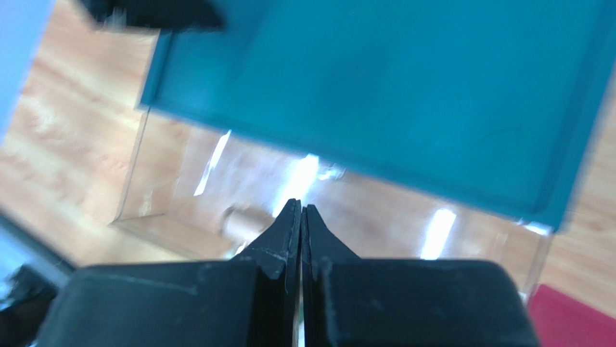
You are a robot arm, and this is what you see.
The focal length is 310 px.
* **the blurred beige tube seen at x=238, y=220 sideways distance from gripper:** 0.072 m left
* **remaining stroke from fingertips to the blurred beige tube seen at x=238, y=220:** 0.097 m
